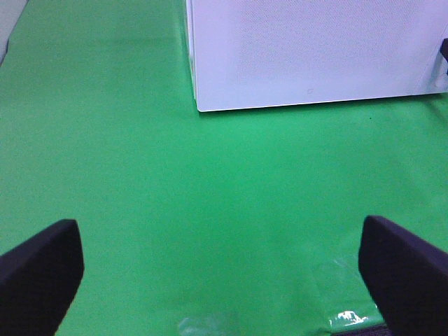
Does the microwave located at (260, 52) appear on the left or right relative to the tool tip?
right
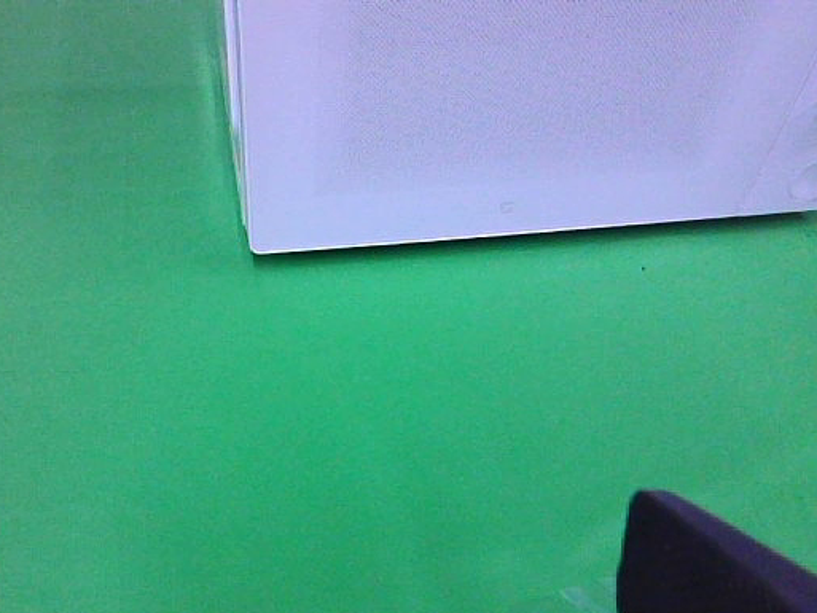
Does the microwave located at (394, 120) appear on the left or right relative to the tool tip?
right
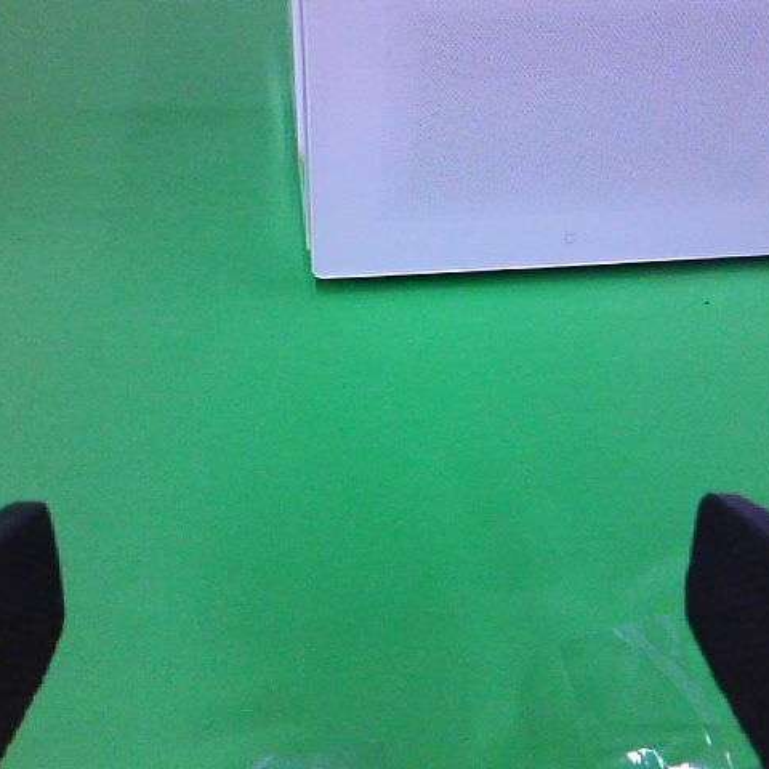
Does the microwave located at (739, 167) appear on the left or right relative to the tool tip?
right
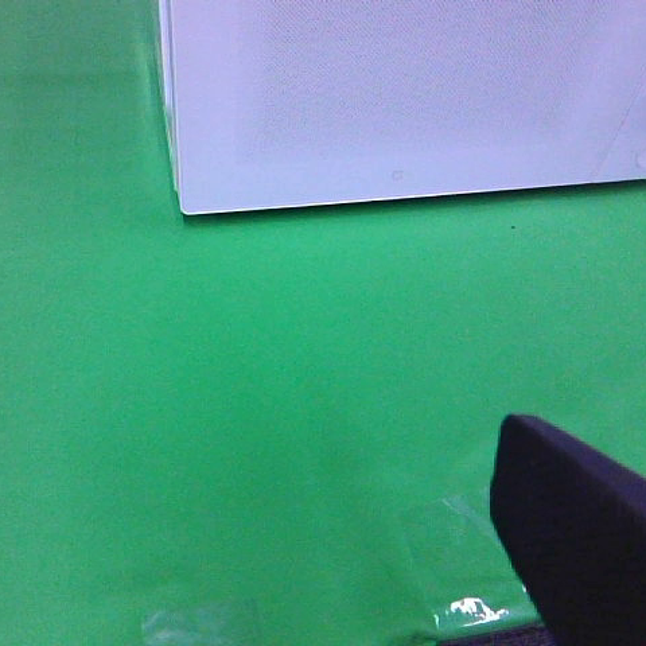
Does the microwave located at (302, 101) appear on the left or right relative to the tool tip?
right
